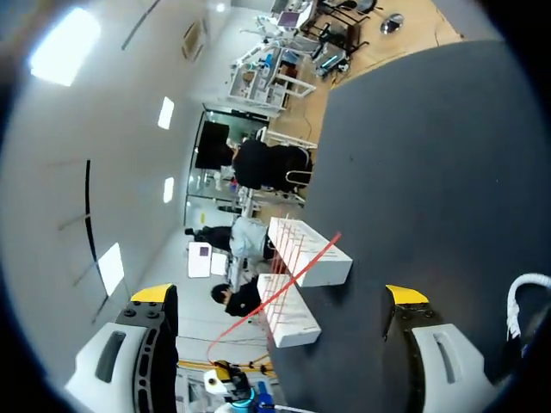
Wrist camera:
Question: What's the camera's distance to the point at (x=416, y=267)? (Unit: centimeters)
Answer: 21 centimeters

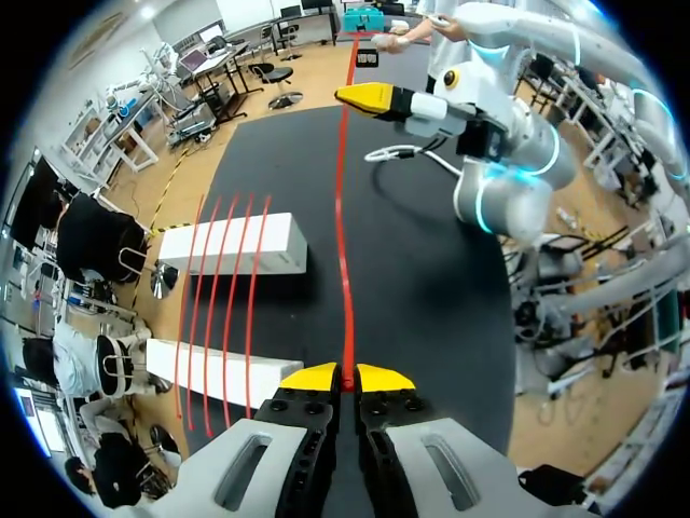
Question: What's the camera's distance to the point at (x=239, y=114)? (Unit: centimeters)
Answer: 183 centimeters

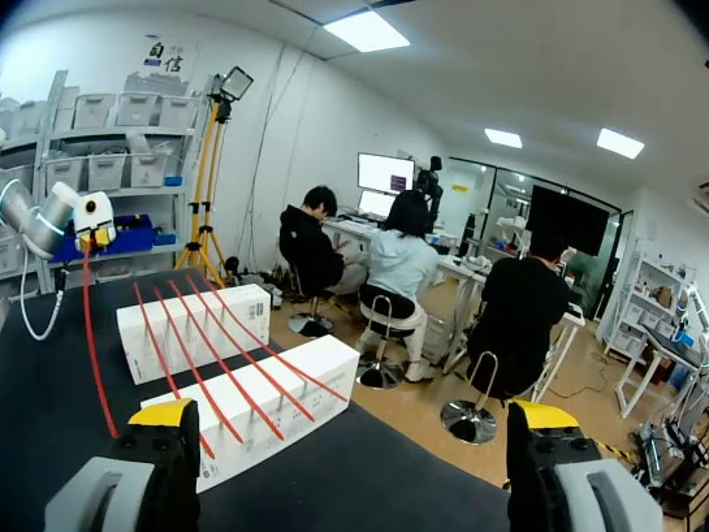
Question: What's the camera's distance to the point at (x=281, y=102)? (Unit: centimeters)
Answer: 247 centimeters

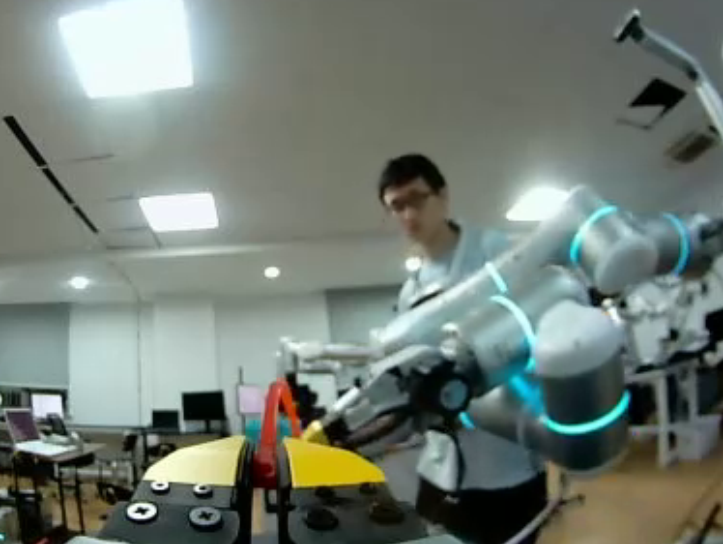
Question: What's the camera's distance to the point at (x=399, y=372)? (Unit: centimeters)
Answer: 40 centimeters

